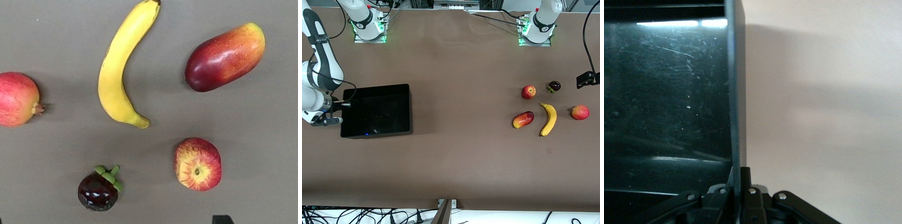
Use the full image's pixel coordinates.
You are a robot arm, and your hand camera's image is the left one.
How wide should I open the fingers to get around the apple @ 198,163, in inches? 2.6 inches
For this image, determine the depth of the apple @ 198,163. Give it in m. 0.496 metres
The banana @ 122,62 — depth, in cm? 49.2 centimetres
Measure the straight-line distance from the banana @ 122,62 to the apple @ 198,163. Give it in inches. 6.9 inches
